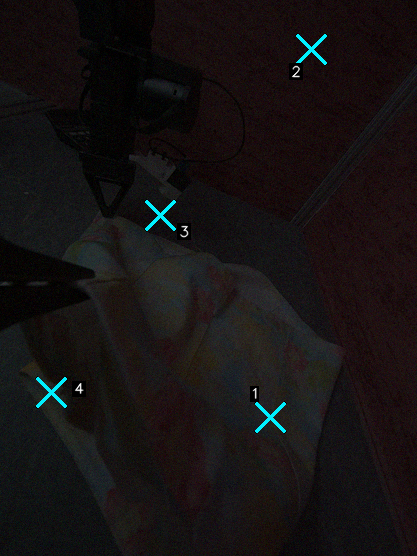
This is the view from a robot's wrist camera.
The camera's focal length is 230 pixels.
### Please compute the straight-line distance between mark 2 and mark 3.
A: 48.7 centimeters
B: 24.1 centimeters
A

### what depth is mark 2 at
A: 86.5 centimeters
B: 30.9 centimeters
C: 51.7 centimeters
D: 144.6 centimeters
C

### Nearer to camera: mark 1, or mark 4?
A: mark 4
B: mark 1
A

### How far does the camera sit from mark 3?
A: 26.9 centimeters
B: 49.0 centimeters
B

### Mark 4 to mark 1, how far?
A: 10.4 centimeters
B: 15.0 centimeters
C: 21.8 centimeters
C

